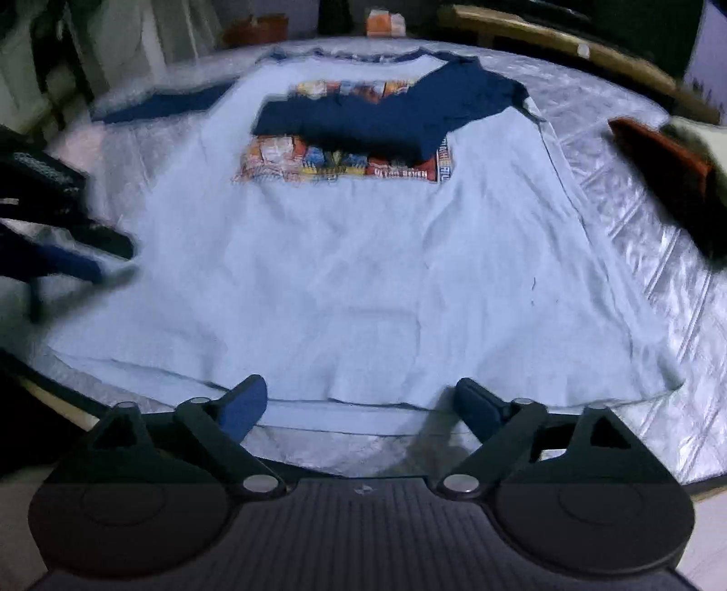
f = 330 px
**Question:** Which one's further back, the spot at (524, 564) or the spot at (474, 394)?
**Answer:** spot at (474, 394)

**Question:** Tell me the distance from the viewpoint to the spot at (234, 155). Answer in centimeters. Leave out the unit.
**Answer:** 29

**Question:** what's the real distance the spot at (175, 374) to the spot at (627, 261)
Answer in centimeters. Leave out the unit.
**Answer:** 32

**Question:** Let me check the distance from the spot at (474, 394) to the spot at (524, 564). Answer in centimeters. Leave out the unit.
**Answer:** 9

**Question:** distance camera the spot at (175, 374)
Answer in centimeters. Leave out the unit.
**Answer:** 17

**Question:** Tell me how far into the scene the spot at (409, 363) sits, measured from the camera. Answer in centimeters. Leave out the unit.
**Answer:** 17

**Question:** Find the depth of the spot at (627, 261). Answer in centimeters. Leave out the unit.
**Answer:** 20

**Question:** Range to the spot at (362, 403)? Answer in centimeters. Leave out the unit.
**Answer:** 16

